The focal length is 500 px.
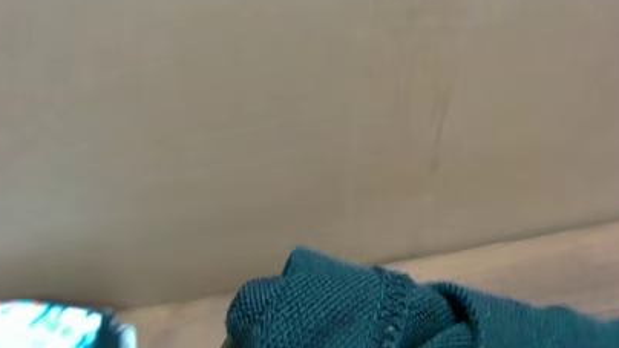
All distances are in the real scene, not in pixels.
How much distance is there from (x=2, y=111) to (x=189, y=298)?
419 mm

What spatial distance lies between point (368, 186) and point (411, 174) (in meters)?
0.068

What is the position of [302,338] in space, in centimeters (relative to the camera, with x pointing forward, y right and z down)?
(8.0, -0.1, 2.7)

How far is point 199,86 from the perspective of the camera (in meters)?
0.564

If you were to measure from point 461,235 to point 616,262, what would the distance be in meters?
0.267

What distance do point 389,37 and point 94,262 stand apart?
508 millimetres

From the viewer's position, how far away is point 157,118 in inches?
22.61

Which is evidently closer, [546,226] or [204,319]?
[204,319]

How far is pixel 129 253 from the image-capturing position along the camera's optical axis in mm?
705

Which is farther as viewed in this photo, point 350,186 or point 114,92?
point 350,186

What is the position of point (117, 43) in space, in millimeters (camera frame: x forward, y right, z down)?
(505, -200, -135)

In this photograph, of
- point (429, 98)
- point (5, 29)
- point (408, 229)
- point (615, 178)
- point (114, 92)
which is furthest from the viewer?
point (615, 178)

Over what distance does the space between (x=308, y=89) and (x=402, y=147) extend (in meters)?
0.181

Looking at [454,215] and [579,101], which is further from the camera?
[454,215]

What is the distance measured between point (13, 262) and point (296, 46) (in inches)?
19.14

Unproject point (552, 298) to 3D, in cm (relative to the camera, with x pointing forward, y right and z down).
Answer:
(83.1, 39.3, 20.2)

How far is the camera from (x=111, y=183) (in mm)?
615

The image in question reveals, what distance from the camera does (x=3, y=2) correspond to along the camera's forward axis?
1.478 feet

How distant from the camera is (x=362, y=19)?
1.867 feet

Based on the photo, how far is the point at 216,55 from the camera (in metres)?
0.546

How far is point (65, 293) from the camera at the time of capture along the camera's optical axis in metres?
0.725

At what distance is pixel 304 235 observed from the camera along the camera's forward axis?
0.779 meters

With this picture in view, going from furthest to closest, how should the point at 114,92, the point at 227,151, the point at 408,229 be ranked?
1. the point at 408,229
2. the point at 227,151
3. the point at 114,92
